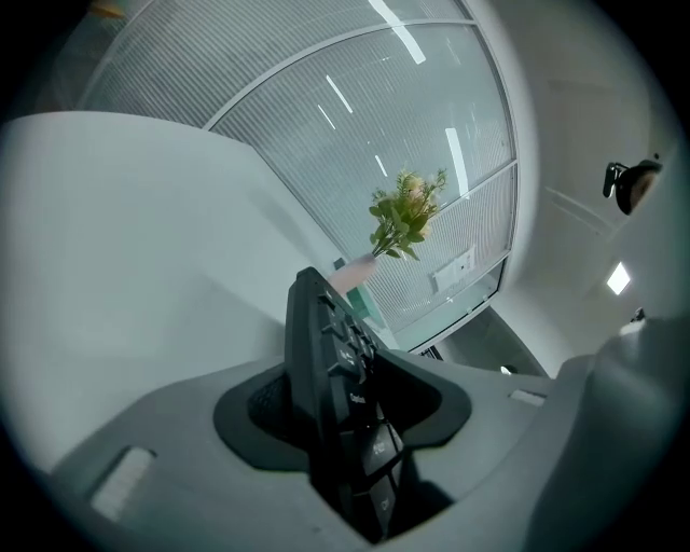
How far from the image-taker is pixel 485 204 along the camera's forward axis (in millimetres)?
1024

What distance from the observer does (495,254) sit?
1.466m

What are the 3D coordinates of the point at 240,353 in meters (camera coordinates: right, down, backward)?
(-0.086, 0.064, -0.111)

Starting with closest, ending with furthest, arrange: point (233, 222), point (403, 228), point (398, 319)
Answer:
point (233, 222) → point (403, 228) → point (398, 319)

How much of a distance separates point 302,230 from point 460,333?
368.4 cm

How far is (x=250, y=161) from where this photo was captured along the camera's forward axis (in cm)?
45.7

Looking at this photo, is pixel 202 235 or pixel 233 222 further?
pixel 233 222

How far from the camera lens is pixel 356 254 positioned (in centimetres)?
102.6

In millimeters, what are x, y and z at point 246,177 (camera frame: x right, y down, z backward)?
(-263, -257, -348)

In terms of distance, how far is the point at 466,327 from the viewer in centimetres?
277.3

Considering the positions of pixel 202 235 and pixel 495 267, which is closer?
pixel 202 235

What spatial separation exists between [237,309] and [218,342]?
0.040 m

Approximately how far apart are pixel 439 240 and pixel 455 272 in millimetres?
512

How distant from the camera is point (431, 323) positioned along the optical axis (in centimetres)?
192.4

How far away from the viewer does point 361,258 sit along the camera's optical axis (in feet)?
1.271

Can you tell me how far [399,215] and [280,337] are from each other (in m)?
0.303

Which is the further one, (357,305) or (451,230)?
(451,230)

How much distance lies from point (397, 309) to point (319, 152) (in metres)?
1.398

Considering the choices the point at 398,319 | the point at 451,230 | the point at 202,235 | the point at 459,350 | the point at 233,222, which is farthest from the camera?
the point at 459,350

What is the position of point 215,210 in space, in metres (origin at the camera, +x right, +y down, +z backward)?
(-0.182, -0.089, -0.179)

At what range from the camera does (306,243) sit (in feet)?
1.562

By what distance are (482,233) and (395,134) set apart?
1183 millimetres

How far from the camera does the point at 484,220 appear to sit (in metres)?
1.124
